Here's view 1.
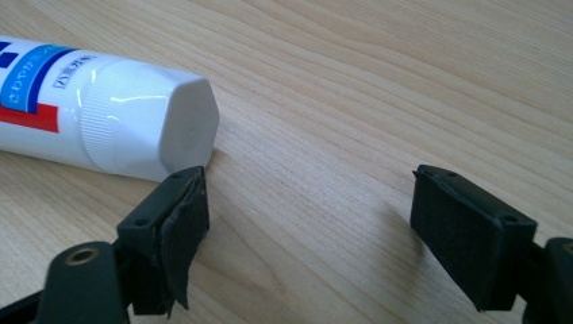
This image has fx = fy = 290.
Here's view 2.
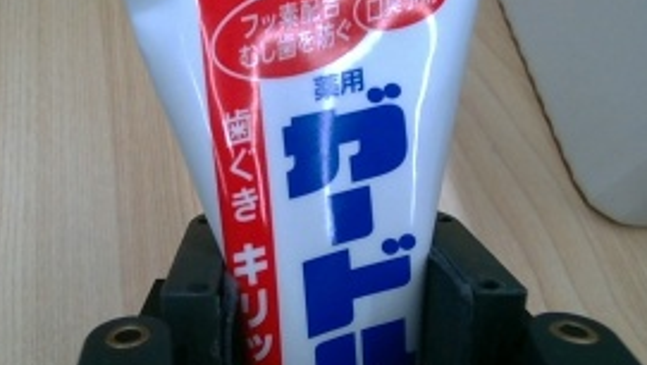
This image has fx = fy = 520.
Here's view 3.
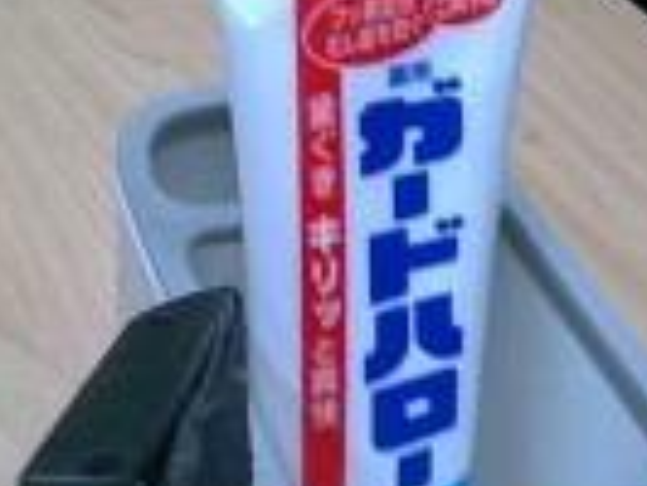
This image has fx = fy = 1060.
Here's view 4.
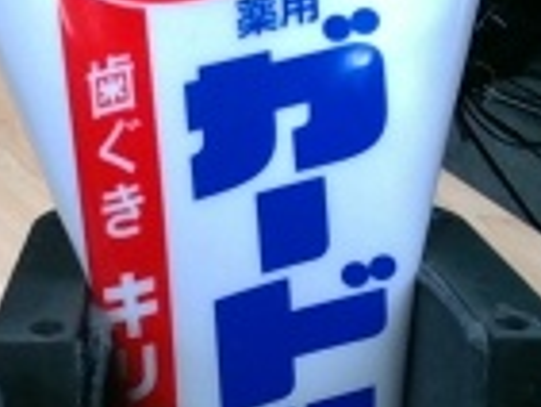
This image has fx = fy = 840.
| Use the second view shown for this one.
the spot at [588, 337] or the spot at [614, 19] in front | the spot at [588, 337] |
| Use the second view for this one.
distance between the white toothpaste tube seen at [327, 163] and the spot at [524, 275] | 14.7cm |
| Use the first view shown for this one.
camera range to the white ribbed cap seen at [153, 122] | 8.1cm |
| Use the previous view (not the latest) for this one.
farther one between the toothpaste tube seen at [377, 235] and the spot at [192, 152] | the spot at [192, 152] |
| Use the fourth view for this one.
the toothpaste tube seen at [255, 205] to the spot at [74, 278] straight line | 1.9cm |
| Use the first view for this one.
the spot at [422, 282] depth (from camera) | 9.7cm |
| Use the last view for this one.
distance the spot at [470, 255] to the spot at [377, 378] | 1.5cm |
